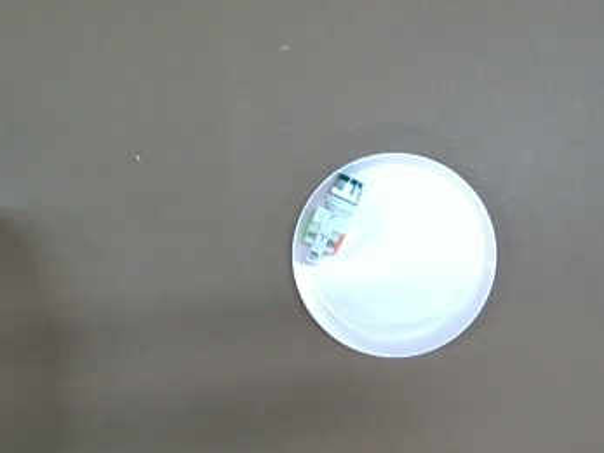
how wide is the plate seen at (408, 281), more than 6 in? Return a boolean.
True
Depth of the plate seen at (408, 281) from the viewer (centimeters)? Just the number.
62.3
